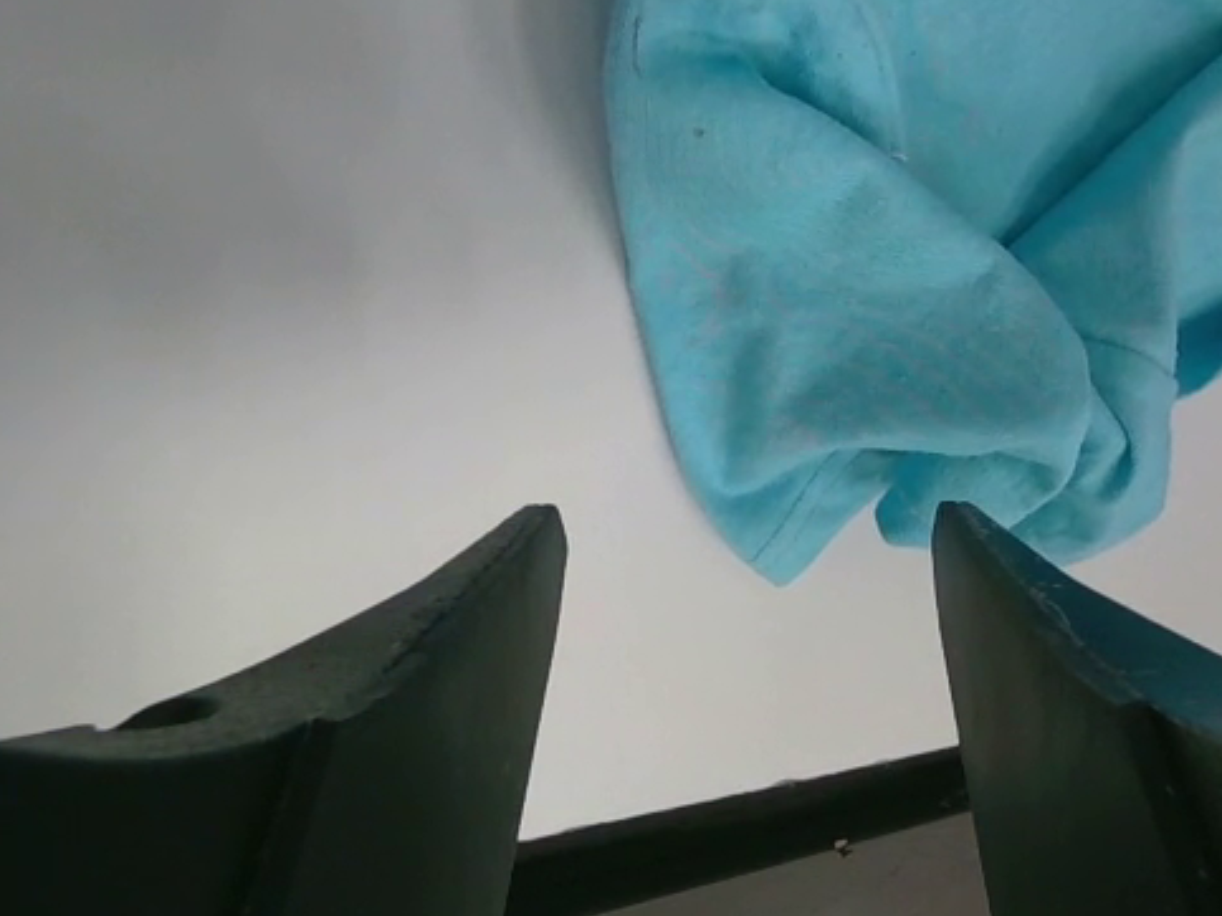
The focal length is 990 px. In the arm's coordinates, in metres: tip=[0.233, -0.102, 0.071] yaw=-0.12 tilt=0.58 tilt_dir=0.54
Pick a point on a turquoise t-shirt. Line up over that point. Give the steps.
Turquoise t-shirt: at (950, 173)
Spot straight below the gripper: (597, 340)
Error right in the image ≈ 0.081 m
Error up in the image ≈ 0.023 m
Image right, in the arm's axes = (cos(yaw), sin(yaw)) = (cos(-0.12), sin(-0.12)) = (0.993, -0.120)
Image up, in the arm's axes = (-sin(yaw), cos(yaw)) = (0.120, 0.993)
Move = error right × image right + error up × image up = 0.081 × (0.993, -0.120) + 0.023 × (0.120, 0.993) = (0.083, 0.013) m
New position = tip + move = (0.233, -0.102) + (0.083, 0.013) = (0.316, -0.089) m
Length of the move = √(0.083² + 0.013²) = 0.084 m
Lined up already (within 0.02 m)? 0.084 ≥ 0.02, so no
